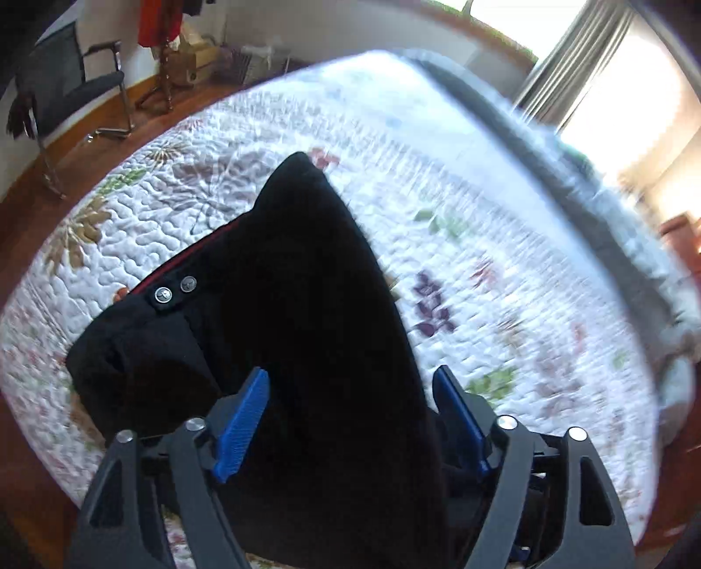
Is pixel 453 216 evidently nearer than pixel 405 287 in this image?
No

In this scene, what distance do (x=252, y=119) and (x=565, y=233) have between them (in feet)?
3.031

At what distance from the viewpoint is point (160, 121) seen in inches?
39.67

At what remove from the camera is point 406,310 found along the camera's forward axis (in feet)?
1.037

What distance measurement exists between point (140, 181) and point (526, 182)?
1.028 meters

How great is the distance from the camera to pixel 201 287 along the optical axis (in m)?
0.231

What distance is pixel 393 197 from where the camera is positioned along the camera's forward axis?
16.36 inches

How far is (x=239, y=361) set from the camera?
0.210 m

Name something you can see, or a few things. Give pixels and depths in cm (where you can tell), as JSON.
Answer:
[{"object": "black chair", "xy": [75, 92]}, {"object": "grey blanket", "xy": [614, 228]}, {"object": "floral quilt", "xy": [504, 272], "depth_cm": 43.1}]

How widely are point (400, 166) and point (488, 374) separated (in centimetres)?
40.3

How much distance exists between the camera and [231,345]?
0.215 m

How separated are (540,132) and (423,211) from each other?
1.168 m

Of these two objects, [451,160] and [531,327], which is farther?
[451,160]

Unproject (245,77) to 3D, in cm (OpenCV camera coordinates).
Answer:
(-68.8, -144.5, 121.9)

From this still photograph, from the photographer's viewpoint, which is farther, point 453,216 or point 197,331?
point 453,216

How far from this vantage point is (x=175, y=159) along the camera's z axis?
32.1cm

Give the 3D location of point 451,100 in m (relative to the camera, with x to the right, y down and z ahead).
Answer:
(0.413, -0.811, 0.824)

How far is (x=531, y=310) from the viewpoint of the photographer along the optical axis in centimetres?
40.5
